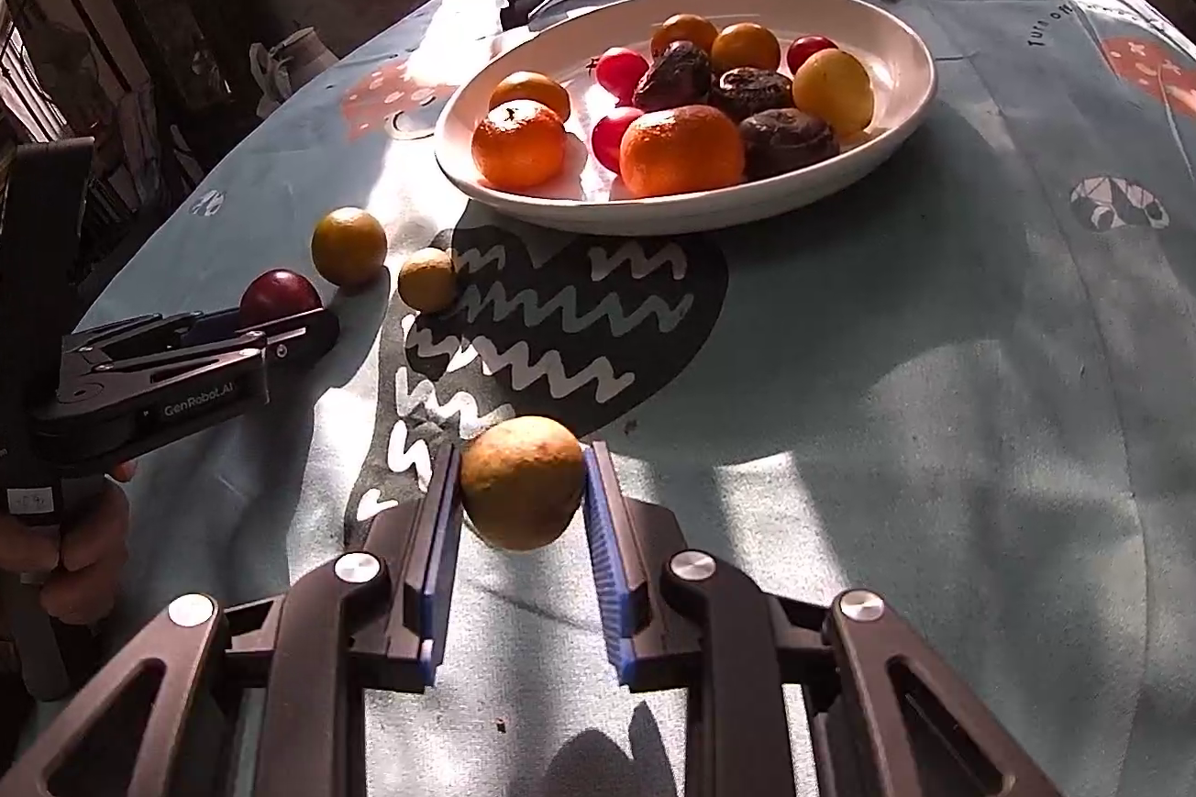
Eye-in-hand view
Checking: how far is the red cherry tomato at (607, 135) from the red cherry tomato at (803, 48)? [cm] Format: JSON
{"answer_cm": 11.7}
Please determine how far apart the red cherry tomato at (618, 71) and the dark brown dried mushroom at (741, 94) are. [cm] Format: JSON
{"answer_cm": 7.8}
